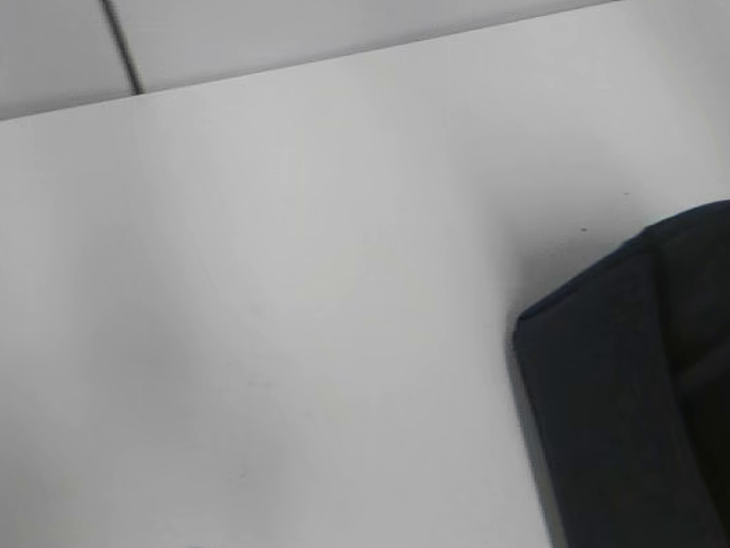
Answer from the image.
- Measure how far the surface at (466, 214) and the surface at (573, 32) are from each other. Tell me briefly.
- 213 mm or so.
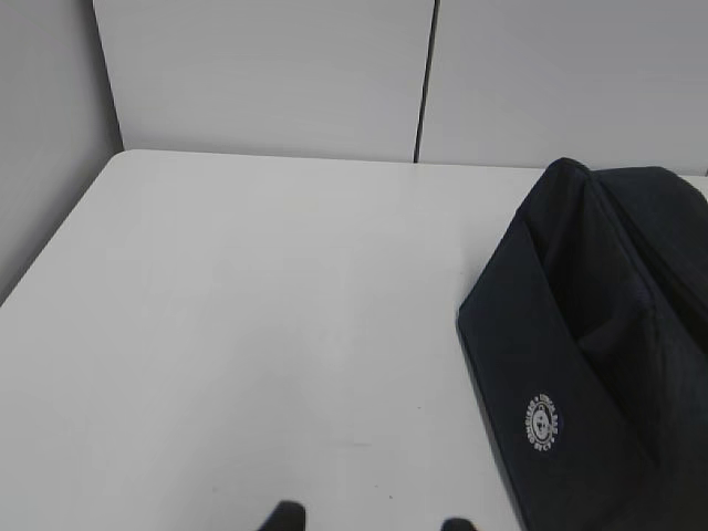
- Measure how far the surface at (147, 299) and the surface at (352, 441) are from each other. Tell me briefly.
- 245 mm or so.
